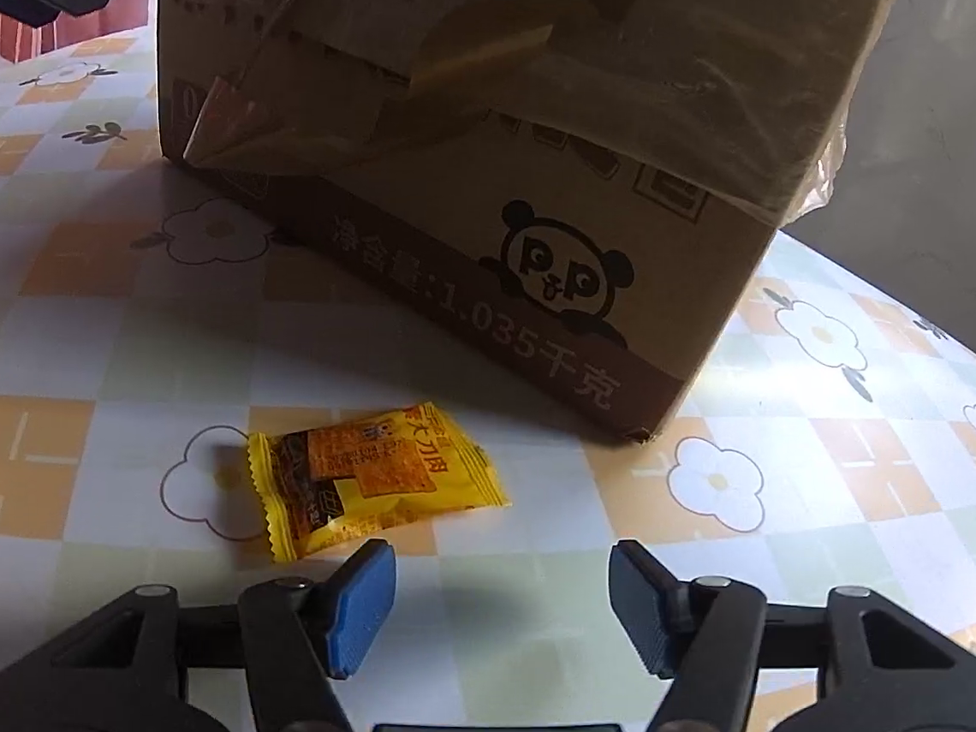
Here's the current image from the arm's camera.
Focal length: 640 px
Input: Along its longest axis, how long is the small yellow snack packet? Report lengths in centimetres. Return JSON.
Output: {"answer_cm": 6.5}
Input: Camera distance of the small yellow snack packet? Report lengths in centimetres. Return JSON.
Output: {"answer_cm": 16.7}
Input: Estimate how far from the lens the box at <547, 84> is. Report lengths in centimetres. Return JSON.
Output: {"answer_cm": 15.2}
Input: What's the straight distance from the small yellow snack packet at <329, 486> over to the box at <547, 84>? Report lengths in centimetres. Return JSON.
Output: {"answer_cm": 12.2}
